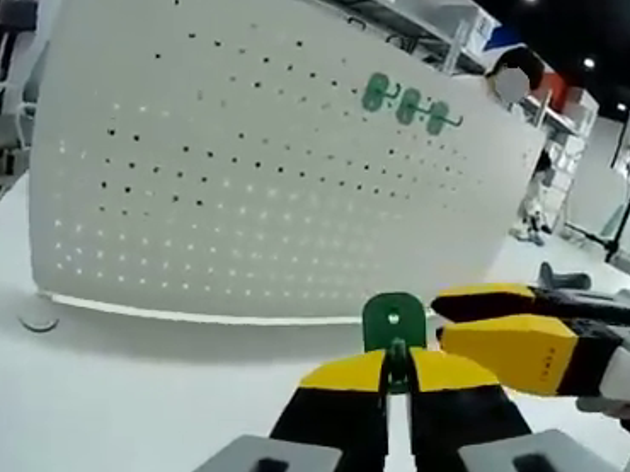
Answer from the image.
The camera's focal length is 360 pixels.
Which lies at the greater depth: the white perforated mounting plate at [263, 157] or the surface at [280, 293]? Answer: It's the surface at [280, 293].
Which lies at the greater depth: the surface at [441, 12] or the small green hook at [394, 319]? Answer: It's the surface at [441, 12].
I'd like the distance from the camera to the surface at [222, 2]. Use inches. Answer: Roughly 10.7 in.
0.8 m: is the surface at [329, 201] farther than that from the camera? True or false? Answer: false
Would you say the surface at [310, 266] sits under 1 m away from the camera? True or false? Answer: true
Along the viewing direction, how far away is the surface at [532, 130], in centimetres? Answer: Roughly 50.2 cm from the viewpoint.
